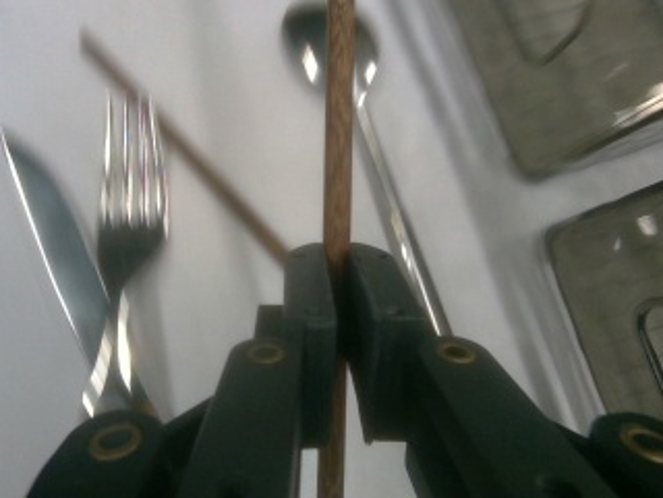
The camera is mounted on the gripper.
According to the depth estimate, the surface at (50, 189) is 0.15 m from the camera.
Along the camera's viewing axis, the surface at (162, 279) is 0.16 m out.
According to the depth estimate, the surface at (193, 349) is 0.15 m from the camera.
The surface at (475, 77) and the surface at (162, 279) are 0.15 m apart.
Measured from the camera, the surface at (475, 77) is 0.20 m away.
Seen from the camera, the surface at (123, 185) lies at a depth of 0.16 m.
